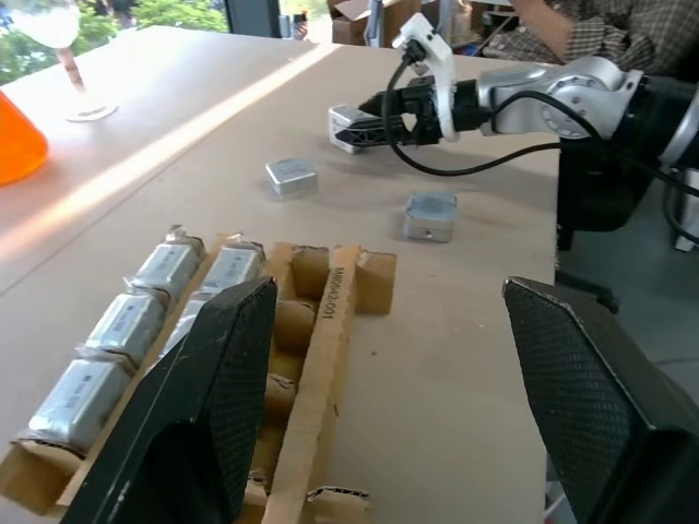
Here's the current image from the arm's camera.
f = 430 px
Range to the spot at pixel x=114, y=45, in centimetres? A rough figure will do. Digits only. 73
Checking: how far is the spot at pixel x=10, y=127 from my camera right now, in centimetres? A rough figure will do. Digits only. 40
is the camera less than 60 centimetres away from the spot at pixel x=663, y=143 Yes.
Please determine how far apart the spot at pixel x=10, y=127 and the spot at pixel x=181, y=166 are. I need it in centimetres. A rough figure will do. Digits only. 16
I'd like the distance from the camera to the spot at pixel x=285, y=203. I need it in centimetres. A rough figure will do. Digits only. 39
which is deeper the spot at pixel x=407, y=159 or the spot at pixel x=608, y=106 spot at pixel x=407, y=159
In this photo, does the spot at pixel x=181, y=166 lie less than 32 centimetres from the point the shot was taken from? No.
